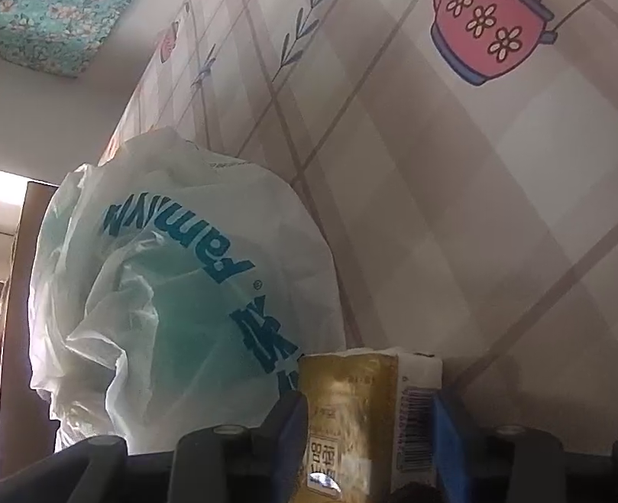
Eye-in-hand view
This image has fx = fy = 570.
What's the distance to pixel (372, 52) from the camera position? approximately 0.25 m
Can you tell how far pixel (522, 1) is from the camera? approximately 0.17 m
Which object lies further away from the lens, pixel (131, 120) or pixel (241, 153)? pixel (131, 120)
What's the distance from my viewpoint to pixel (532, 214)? approximately 0.15 m
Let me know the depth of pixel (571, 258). approximately 0.14 m
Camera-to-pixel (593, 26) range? approximately 0.14 m
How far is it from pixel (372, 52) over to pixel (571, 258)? approximately 0.15 m
